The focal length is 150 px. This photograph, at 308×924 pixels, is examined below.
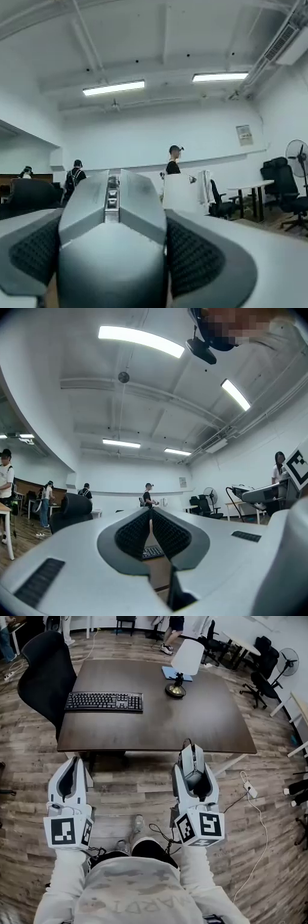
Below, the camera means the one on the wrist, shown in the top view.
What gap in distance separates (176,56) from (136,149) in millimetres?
2498

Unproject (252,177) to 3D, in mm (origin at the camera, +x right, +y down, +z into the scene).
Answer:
(2836, 710, 4354)

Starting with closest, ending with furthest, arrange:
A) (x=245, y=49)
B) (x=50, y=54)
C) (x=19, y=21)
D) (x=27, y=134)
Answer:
1. (x=19, y=21)
2. (x=50, y=54)
3. (x=27, y=134)
4. (x=245, y=49)

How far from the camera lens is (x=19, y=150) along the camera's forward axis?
3.736 m

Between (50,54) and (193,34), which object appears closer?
(50,54)

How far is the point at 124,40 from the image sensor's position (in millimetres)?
2380

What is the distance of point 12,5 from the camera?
0.999 meters

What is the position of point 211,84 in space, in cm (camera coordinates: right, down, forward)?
(164.9, -185.0, 405.5)

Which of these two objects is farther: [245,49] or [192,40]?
[245,49]

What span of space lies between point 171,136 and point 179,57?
202.9 cm

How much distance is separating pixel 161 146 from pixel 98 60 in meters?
2.729

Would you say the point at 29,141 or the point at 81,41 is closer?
the point at 81,41

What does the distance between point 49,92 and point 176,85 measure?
10.680ft

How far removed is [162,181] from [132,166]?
2.918 feet

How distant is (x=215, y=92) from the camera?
13.495 ft

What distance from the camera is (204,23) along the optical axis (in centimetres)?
229.4

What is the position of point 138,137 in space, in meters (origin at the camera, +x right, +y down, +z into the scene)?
(-0.413, -0.447, 4.253)

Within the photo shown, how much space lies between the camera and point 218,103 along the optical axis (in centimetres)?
455.3

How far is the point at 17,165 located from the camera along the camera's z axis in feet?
12.032

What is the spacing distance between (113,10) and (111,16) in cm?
11.1

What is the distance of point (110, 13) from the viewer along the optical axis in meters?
1.792

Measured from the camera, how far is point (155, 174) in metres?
4.229

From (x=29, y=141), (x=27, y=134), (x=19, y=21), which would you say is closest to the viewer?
(x=19, y=21)
